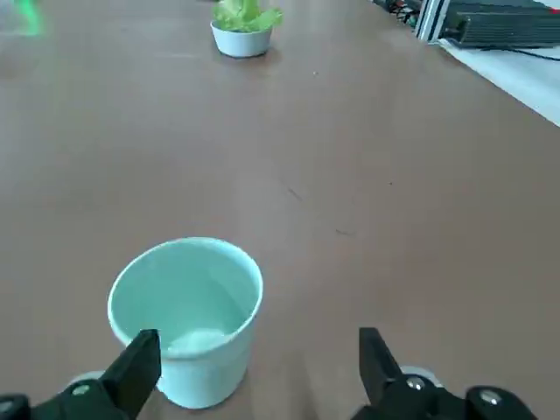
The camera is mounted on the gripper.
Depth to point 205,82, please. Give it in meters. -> 0.560 m
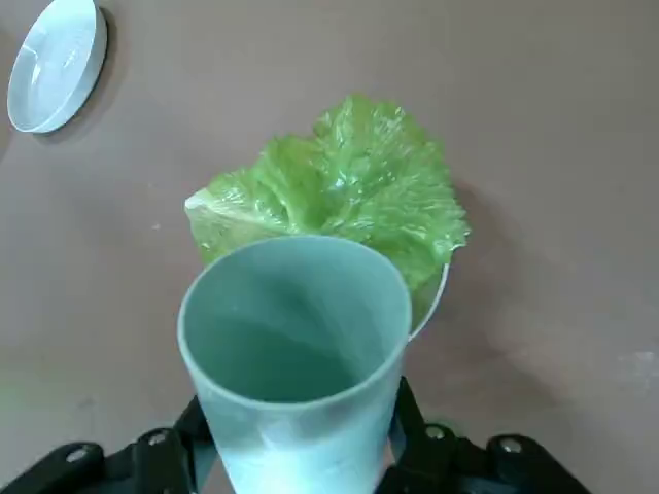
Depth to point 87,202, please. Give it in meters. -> 0.416 m
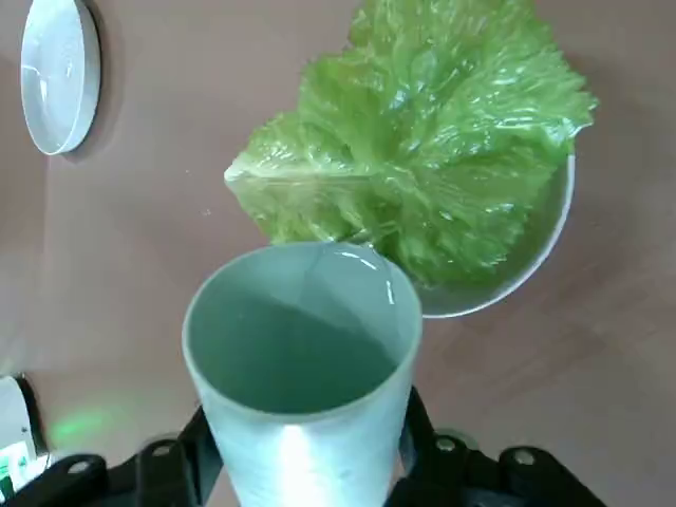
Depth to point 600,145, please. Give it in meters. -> 0.178 m
